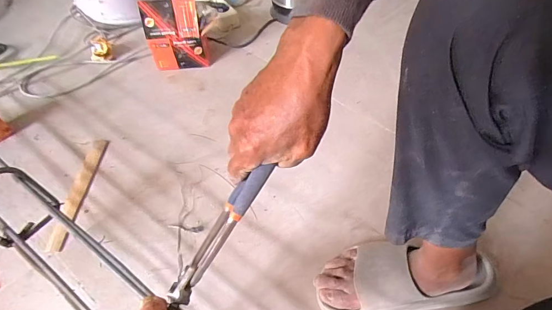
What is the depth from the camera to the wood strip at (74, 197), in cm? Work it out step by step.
Edge pixels: (102, 140), (50, 253)
True span across the view ≈ 22.7 cm
Span in pixels = √((102 - 50)² + (253 - 140)²) = 124 px
Focal length ≈ 340 px
Distance = focal length × true span / span in pixels = 340 × 22.7 / 124 = 62.2 cm
